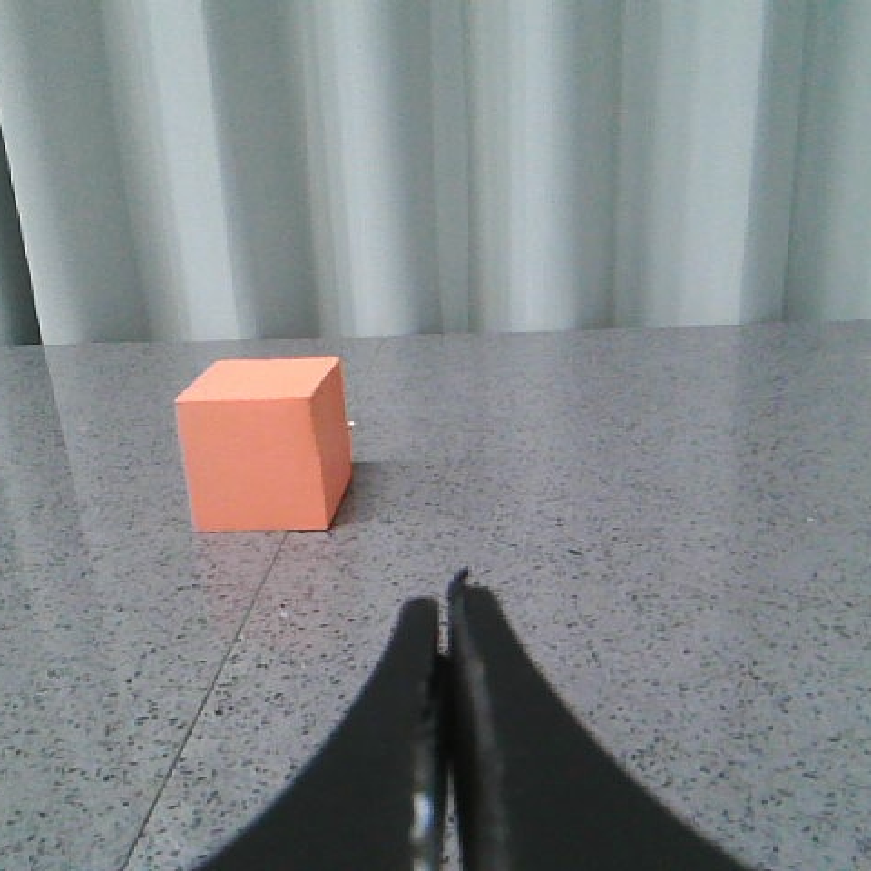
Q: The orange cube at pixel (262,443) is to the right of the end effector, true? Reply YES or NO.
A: NO.
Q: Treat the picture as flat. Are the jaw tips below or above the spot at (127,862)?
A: Above.
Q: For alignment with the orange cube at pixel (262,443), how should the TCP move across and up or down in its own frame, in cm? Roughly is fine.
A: Left by 8 cm and down by 7 cm.
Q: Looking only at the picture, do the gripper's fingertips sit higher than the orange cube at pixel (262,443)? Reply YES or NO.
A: NO.
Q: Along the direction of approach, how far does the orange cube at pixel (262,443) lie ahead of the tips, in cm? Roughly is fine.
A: Around 25 cm.
